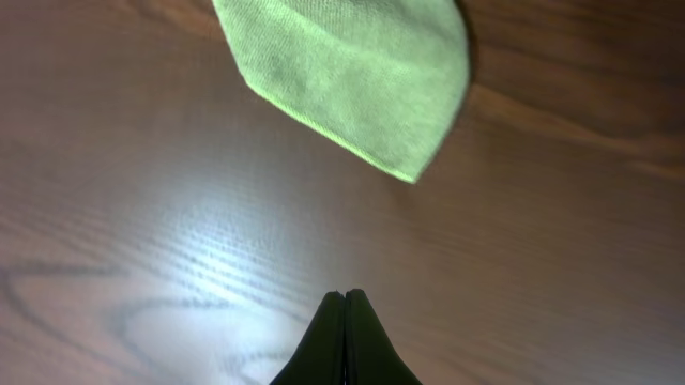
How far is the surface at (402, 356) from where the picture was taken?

About 251 mm from the camera.

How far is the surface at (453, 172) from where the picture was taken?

About 232 mm from the camera.

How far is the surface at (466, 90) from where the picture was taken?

About 225 mm from the camera.

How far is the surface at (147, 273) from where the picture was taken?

About 257 mm from the camera.

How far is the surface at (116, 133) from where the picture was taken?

About 245 mm from the camera.

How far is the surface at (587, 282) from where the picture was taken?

About 235 mm from the camera.

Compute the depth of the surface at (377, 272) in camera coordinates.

Close to 244 mm.

